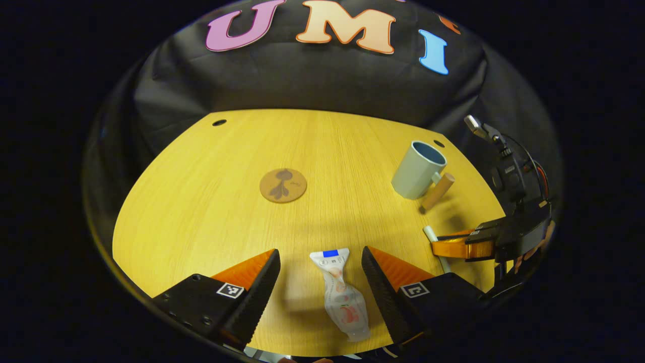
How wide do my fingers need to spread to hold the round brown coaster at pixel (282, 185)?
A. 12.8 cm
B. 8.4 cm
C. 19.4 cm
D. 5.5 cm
B

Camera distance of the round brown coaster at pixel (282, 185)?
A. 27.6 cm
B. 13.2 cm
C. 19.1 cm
A

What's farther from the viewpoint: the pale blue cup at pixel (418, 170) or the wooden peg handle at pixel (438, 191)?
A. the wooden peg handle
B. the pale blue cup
B

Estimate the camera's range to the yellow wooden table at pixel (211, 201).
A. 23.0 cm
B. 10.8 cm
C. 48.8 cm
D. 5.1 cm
A

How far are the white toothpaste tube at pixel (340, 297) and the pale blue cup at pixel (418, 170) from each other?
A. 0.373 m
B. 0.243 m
B

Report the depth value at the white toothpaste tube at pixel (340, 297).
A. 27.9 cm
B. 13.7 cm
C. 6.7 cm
B

